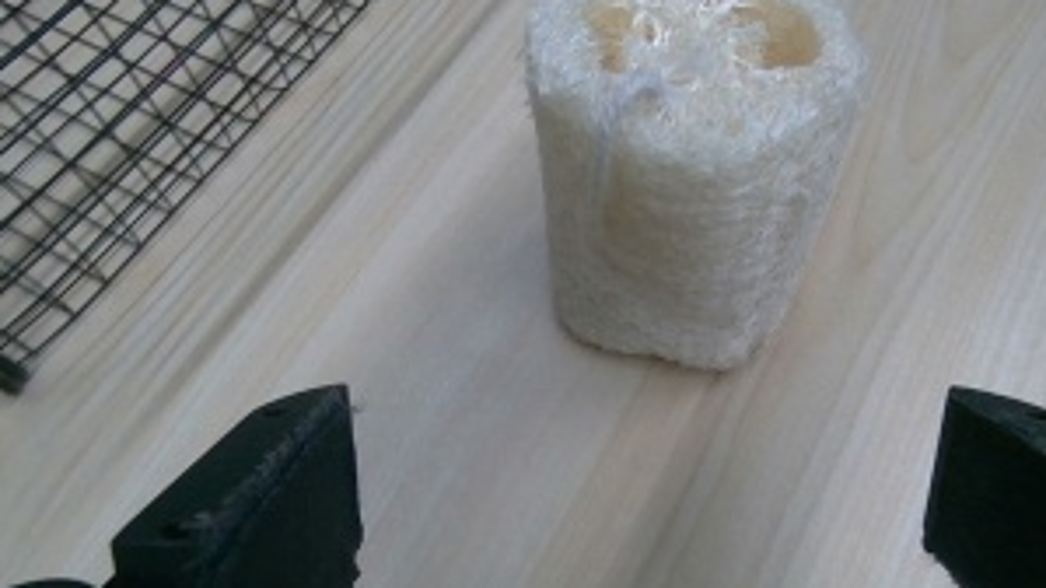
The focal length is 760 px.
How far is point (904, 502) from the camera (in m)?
0.18
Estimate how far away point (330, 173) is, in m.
0.22
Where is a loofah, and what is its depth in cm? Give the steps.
Pixel: (694, 61)
Edges: (543, 168), (837, 168)
Apparent size = 837 - 543 = 294 px
Real size: about 5.4 cm
Depth = focal length * real size / apparent size = 760 * 5.4 / 294 = 14.0 cm
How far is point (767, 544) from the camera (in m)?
0.18
